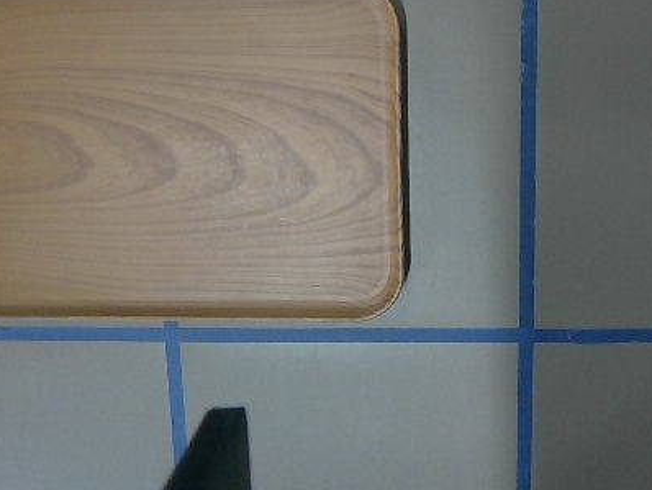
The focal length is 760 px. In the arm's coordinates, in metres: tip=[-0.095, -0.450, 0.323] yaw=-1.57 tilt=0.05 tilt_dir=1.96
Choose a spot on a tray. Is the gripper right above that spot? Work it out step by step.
Tray: pixel (167, 151)
Where the gripper would land: (460, 172)
Error right in the picture ≈ -0.192 m
Error up in the picture ≈ 0.016 m
Picture right, in the arm's axes = (cos(yaw), sin(yaw)) = (cos(-1.57), sin(-1.57)) = (0.001, -1.000)
Picture up, in the arm's axes = (-sin(yaw), cos(yaw)) = (1.000, 0.001)
Move = error right × picture right + error up × picture up = -0.192 × (0.001, -1.000) + 0.016 × (1.000, 0.001) = (0.016, 0.192) m
Goal = tip + move = (-0.095, -0.450) + (0.016, 0.192) = (-0.079, -0.258) m
Length of the move = √(0.016² + 0.192²) = 0.193 m
Lined up (within 0.02 m)? 0.193 ≥ 0.02, so no
